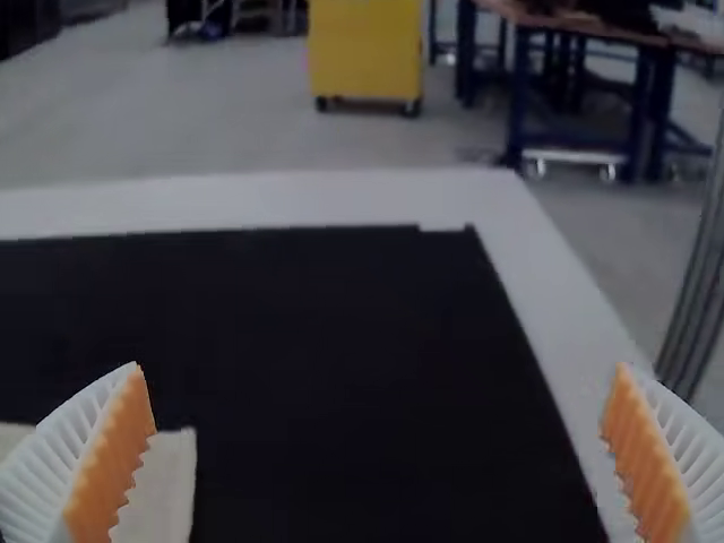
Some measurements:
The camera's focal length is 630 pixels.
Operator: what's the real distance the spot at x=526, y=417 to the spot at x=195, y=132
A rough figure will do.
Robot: 3303 mm
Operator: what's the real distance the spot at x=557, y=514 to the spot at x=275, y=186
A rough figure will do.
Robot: 726 mm
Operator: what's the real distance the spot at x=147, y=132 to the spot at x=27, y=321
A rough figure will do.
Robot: 3149 mm
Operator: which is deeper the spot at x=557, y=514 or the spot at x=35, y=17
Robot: the spot at x=35, y=17
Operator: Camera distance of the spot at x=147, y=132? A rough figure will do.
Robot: 3498 mm
